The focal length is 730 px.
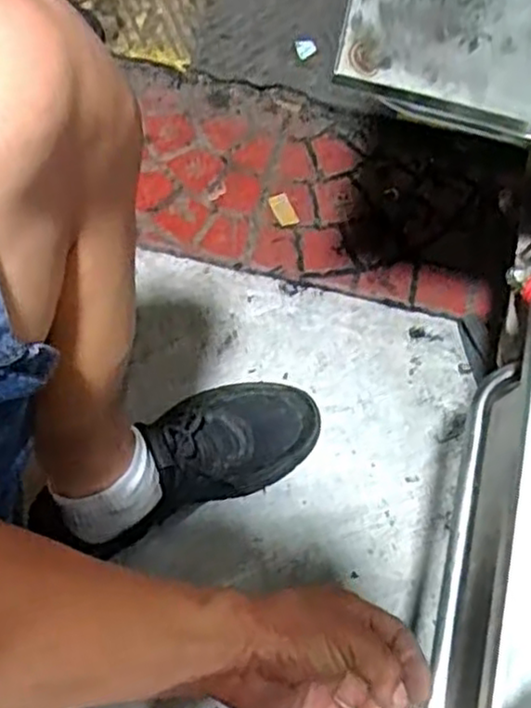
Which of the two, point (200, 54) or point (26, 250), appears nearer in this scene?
point (26, 250)

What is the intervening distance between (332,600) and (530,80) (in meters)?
0.359

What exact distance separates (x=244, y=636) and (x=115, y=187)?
0.258 m

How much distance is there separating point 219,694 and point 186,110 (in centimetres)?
70.4

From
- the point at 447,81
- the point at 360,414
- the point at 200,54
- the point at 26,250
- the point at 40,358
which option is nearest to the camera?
the point at 26,250

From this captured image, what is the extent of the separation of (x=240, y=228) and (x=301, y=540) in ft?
1.153

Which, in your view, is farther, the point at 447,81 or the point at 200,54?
the point at 200,54

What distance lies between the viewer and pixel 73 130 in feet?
0.944

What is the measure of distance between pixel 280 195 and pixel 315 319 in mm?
157

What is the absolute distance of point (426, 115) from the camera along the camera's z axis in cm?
47.2

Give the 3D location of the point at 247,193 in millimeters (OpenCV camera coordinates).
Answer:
(-20, -182, 847)

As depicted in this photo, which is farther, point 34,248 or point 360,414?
point 360,414

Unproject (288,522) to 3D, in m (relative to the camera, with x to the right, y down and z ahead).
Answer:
(0.023, 0.167, 0.707)

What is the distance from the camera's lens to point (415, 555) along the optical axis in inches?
27.37

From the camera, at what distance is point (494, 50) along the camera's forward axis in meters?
0.484

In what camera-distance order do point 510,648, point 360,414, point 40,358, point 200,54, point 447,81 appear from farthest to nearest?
point 200,54 > point 360,414 > point 447,81 > point 510,648 > point 40,358

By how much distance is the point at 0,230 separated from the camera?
0.919 ft

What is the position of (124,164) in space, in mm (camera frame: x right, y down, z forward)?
(-65, -87, 343)

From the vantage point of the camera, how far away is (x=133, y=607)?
0.371m

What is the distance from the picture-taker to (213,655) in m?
0.401

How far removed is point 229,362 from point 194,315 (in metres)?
0.065

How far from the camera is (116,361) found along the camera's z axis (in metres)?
0.422

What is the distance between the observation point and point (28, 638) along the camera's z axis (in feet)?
1.090
